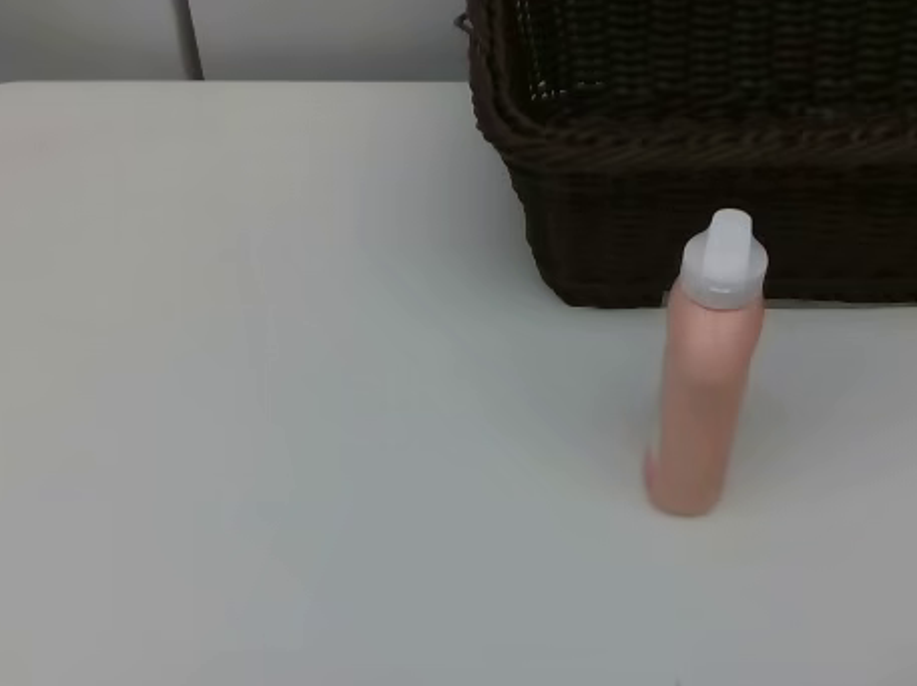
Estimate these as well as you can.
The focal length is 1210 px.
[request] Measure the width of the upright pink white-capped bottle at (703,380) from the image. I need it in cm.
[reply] 2.9 centimetres
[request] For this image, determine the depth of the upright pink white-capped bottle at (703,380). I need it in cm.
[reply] 41.1 centimetres
